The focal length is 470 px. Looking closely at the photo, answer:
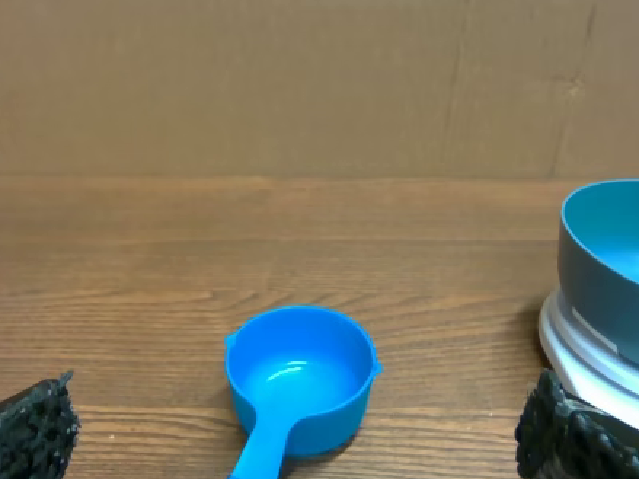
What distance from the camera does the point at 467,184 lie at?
596mm

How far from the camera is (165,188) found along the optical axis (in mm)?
580

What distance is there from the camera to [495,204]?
0.547 metres

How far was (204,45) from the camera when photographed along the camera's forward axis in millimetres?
537

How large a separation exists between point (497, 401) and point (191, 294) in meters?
0.246

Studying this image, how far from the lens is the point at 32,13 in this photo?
519 millimetres

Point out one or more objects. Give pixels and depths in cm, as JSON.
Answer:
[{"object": "white scale", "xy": [625, 369], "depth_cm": 27.6}, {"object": "blue handled scoop", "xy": [294, 382], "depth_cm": 30.9}]

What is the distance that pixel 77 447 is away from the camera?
0.268m

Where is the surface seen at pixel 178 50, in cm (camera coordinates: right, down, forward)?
(-16.3, -21.8, 53.9)

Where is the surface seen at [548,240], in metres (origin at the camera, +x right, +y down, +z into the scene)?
(0.229, 0.001, 0.479)

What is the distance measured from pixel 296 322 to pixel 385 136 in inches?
13.84

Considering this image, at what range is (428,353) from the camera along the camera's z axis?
0.341 m

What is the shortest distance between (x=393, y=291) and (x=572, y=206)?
15.1 centimetres

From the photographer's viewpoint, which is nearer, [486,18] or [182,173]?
[486,18]

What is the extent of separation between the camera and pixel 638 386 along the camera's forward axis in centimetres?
27.1

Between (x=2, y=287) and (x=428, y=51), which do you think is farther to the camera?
(x=428, y=51)

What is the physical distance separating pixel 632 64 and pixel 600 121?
69 mm

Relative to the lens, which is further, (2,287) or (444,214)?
(444,214)
